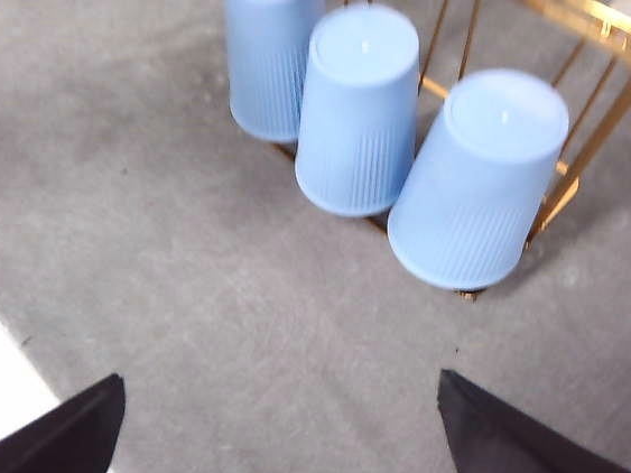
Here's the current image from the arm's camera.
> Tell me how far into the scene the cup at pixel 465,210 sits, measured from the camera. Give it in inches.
About 10.0 inches.
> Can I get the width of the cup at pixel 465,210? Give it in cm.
About 6.5 centimetres.
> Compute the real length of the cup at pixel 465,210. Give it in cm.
About 12.1 centimetres.
